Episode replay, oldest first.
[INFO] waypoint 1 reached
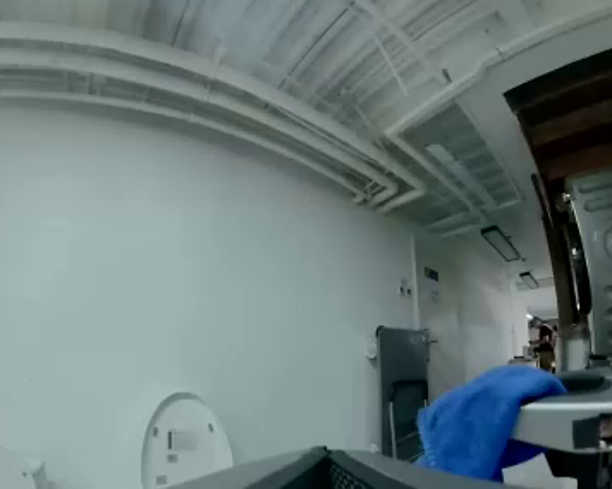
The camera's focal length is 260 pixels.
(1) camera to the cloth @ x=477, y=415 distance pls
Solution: 0.12 metres
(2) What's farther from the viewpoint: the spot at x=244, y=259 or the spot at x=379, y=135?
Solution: the spot at x=379, y=135
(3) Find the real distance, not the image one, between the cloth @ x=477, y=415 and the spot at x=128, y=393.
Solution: 1.41 metres
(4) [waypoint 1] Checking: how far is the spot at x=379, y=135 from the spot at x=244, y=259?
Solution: 1.34 metres
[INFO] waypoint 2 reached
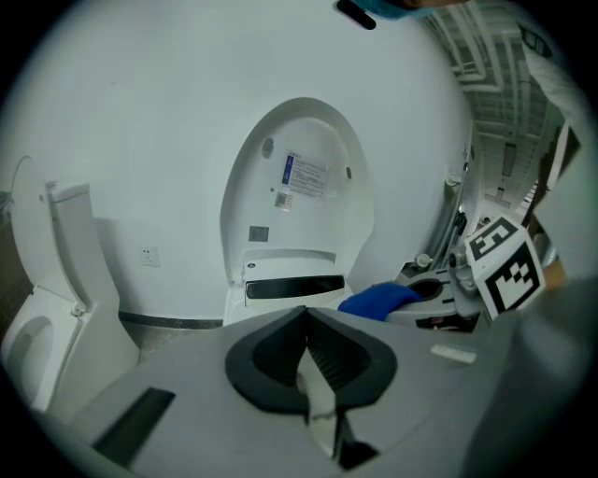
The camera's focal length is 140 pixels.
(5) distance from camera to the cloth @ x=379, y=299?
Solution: 0.16 metres
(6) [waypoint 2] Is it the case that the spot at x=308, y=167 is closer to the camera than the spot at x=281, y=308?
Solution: no
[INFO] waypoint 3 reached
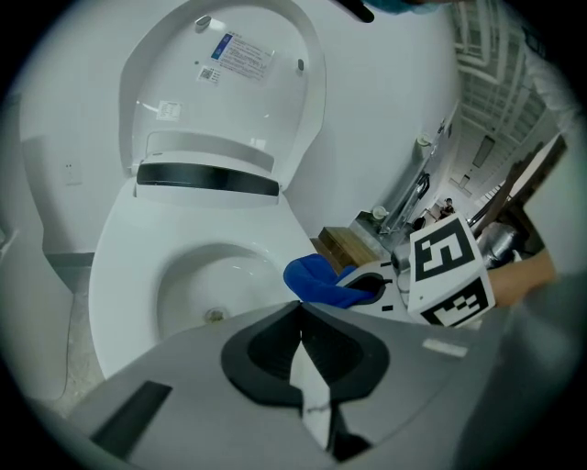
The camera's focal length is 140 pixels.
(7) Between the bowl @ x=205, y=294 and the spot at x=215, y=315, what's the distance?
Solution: 0.09 metres
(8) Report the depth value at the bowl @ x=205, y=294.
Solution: 0.33 metres
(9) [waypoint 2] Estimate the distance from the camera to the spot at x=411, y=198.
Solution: 0.75 metres
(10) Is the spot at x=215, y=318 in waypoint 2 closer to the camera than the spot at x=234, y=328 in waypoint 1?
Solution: yes
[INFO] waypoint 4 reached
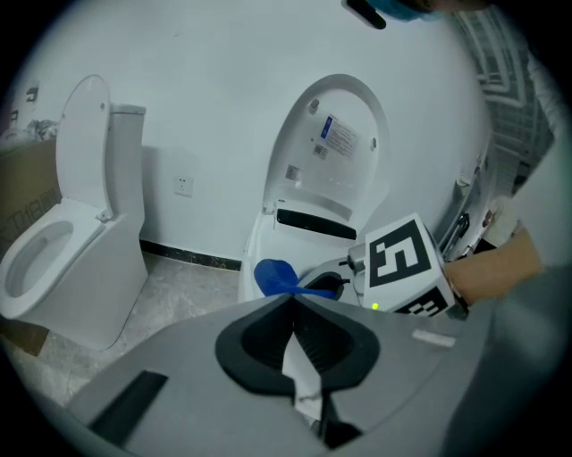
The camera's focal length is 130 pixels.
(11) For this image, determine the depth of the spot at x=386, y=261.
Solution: 0.10 metres
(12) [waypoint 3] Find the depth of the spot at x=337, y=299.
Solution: 0.16 metres
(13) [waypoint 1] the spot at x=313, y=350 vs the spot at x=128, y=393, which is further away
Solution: the spot at x=313, y=350
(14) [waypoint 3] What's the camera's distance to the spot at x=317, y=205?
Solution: 0.82 metres
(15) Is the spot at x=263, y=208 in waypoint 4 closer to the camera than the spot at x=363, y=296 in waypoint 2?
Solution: no
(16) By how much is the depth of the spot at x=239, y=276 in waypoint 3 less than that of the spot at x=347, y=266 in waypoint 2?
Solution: 0.10 metres
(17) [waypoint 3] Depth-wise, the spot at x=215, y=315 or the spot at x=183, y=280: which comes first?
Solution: the spot at x=183, y=280
